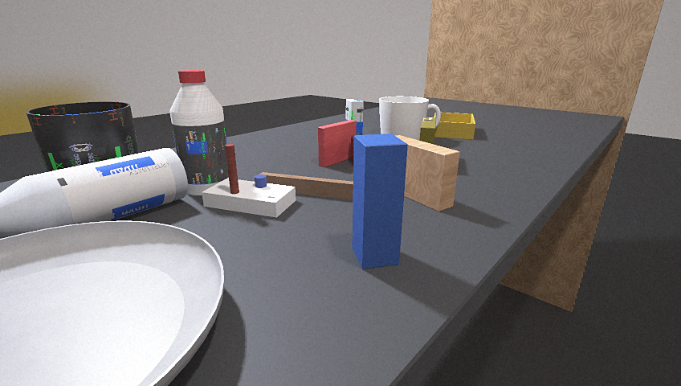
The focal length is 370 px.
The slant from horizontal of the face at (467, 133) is 90 degrees.
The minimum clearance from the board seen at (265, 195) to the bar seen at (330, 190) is 20 mm.
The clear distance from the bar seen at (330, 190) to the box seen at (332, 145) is 104 mm.
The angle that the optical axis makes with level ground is 22 degrees.
